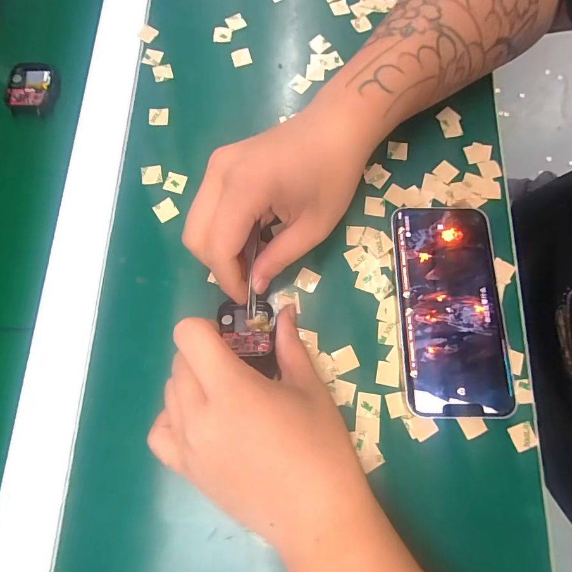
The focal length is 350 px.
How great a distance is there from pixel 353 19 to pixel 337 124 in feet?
0.582

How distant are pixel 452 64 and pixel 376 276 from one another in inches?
5.86

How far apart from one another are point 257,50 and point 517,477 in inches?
14.76

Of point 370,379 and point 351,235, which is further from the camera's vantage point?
point 351,235

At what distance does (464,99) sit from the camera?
0.287 meters

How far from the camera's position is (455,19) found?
0.746 ft

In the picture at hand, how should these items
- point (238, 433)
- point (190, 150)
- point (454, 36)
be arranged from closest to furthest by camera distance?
point (238, 433)
point (454, 36)
point (190, 150)

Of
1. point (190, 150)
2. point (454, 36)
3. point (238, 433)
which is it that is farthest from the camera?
point (190, 150)

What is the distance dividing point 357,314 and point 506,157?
132.7 cm

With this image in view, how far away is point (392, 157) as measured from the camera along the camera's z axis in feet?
0.919

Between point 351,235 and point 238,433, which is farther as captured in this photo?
point 351,235

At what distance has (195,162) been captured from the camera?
10.94 inches

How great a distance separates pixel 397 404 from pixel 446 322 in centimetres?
6.4

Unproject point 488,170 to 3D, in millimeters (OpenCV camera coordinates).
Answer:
(157, -90, 277)

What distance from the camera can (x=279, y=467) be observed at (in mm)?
169

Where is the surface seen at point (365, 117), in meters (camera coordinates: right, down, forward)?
(0.047, -0.100, 0.212)

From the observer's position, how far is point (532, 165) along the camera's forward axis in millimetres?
1233

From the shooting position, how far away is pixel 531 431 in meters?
0.232

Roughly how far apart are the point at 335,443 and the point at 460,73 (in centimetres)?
25.5

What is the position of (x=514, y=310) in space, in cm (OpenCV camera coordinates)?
(16.1, 1.7, 25.1)

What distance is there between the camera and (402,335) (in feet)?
0.784

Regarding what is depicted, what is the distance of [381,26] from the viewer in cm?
23.6

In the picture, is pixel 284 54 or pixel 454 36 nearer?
pixel 454 36
